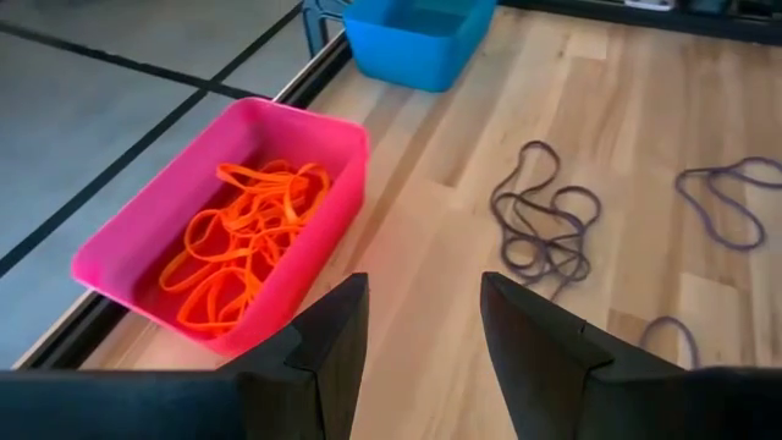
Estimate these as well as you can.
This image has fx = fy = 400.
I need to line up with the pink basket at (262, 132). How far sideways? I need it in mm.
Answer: 127 mm left
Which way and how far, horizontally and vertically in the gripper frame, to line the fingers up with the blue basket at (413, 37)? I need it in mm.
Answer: 8 mm right; 94 mm up
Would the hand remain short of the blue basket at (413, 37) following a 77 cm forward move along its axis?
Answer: No
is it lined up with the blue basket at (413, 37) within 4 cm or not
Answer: No
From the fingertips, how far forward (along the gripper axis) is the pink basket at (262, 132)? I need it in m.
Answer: 0.258 m
